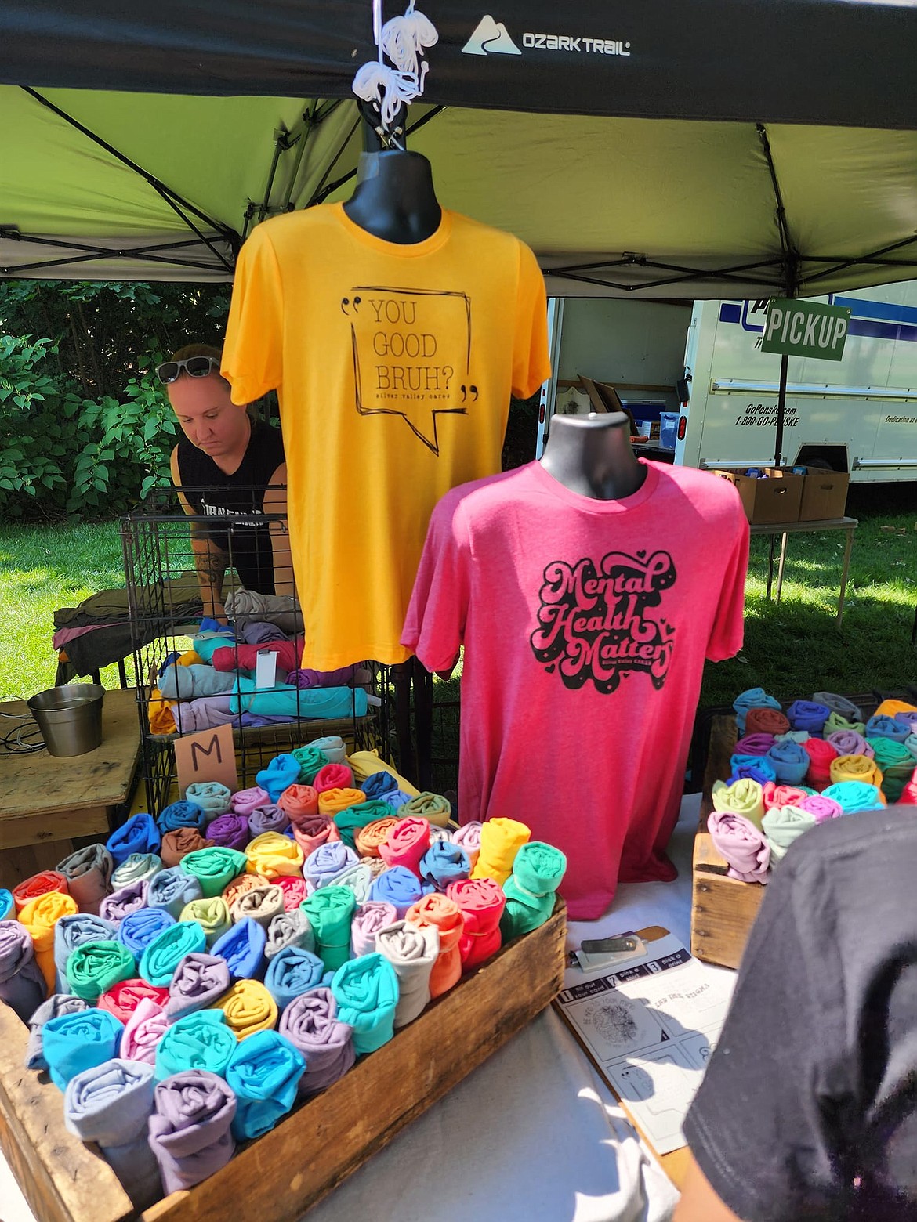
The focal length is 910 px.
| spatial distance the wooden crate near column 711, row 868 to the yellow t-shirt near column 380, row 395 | 83 centimeters |
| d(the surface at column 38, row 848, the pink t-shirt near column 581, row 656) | 92 centimeters |
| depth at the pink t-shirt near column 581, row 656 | 131 centimeters |
